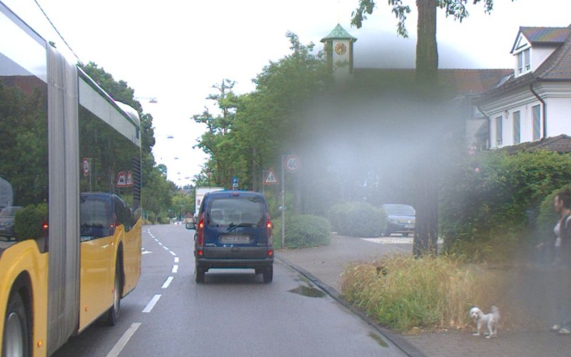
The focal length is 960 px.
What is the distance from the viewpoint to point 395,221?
4222 cm

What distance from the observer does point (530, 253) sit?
24623 mm

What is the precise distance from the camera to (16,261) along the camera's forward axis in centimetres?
637

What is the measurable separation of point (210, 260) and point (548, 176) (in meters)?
10.3

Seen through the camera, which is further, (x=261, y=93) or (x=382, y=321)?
(x=261, y=93)

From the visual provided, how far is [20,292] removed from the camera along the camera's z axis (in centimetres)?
645

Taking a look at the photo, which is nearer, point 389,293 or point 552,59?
point 389,293

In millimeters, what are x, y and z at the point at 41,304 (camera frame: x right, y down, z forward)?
(-1823, 897, 7133)

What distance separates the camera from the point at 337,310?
14336 mm

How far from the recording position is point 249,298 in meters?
16.2

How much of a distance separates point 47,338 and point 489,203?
19.0 metres

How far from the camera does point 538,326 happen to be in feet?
36.9

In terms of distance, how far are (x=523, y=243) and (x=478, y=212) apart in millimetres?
1379

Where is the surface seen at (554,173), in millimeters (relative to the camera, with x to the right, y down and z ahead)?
(6976, -128, 24933)

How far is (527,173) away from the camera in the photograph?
24865mm

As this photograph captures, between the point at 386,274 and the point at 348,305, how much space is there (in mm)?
1542

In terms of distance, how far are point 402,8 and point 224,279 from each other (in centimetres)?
695

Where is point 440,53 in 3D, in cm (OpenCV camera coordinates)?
(238, -182, 1477)

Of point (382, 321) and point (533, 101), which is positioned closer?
point (382, 321)

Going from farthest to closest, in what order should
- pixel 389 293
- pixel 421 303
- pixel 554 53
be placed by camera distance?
pixel 554 53 > pixel 389 293 > pixel 421 303

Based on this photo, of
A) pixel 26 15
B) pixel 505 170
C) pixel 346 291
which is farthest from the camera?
pixel 505 170

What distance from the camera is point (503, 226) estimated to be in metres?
24.9

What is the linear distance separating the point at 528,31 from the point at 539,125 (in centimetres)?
476
